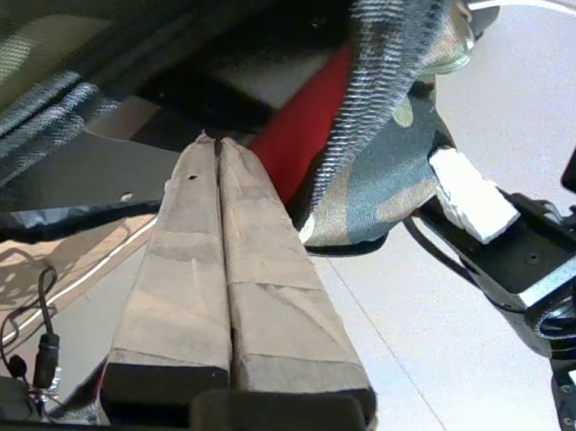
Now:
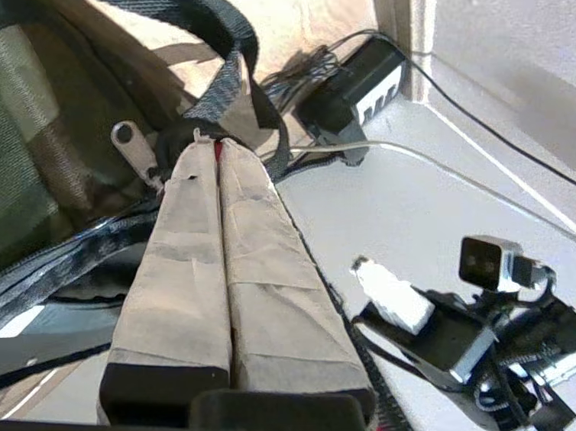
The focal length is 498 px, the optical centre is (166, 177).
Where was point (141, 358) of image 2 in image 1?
on the gripper
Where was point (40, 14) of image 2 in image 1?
out of view
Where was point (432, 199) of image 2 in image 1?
[561, 83]
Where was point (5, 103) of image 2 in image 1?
out of view
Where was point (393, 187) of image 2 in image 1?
[514, 68]
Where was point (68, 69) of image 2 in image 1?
out of view
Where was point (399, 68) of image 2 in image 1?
out of view
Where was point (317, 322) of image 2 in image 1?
on the gripper
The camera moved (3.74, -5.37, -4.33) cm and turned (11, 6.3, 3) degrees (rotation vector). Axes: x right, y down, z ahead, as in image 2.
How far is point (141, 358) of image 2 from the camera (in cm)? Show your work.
Same point in image 1: it moves with the camera, so can't triangulate
Estimated depth ~ 7.4 cm
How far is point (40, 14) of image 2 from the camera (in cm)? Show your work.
Same point in image 1: out of view, so can't triangulate
Estimated depth ~ 19.1 cm
